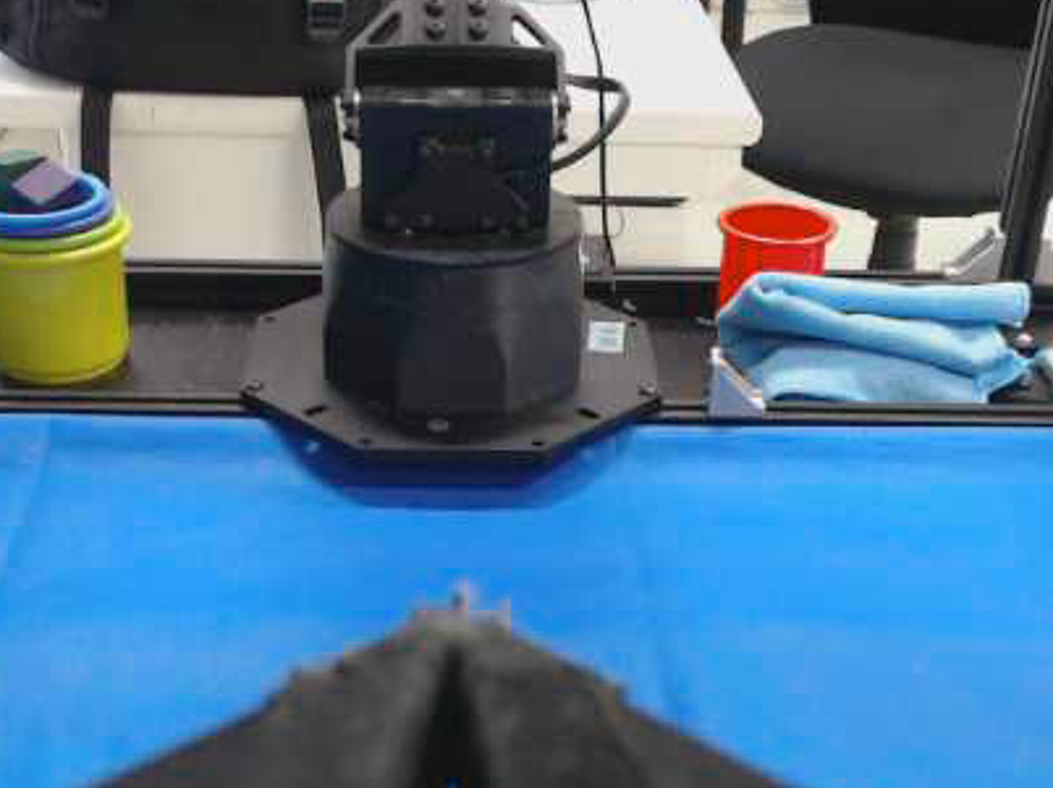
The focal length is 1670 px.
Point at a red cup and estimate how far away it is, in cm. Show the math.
Pixel: (774, 247)
Opposite edges: (722, 258), (834, 220)
Size in pixels = √((834 − 722)² + (258 − 220)²) = 118 px
True size ≈ 6.2 cm
Depth = focal length × true size ÷ size in pixels = 1670 × 6.2 ÷ 118 = 87.7 cm
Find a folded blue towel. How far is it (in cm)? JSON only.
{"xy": [865, 336], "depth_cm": 83.8}
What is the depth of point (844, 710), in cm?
61.2
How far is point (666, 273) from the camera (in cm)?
96.3
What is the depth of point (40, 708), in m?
0.59
